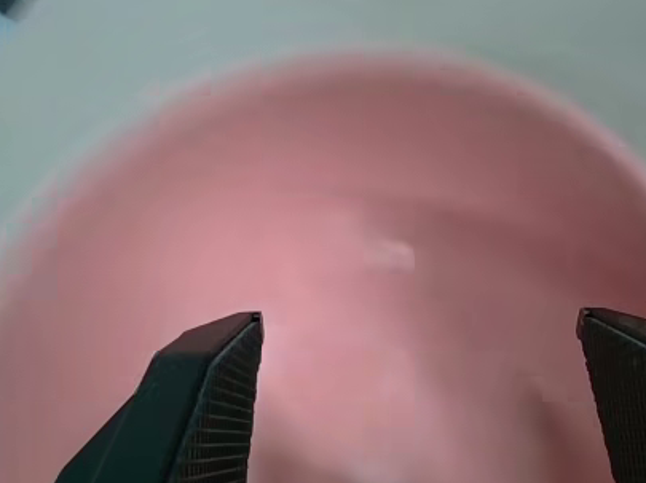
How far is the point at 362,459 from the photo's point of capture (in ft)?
0.477

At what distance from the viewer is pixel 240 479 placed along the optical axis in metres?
0.082

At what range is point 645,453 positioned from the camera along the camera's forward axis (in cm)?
7.4

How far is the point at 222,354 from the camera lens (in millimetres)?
77

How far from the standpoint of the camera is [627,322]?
0.275 feet

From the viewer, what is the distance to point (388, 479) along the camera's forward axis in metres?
0.140

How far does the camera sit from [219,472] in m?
0.073

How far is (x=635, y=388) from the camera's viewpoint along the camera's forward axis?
7.8 cm
